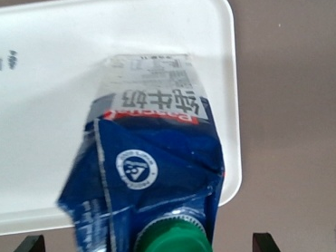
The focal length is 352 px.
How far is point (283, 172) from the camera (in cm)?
35.3
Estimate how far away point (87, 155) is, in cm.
15.0
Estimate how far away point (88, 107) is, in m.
0.312
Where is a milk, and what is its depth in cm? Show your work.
Position in the image: (148, 210)
Edge pixels: (61, 193), (222, 180)
Apparent span = sqrt((222 - 61)**2 + (193 - 180)**2) = 162 px
Real span ~ 6.6 cm
Distance = focal length * real span / apparent span = 352 * 6.6 / 162 = 14.3 cm
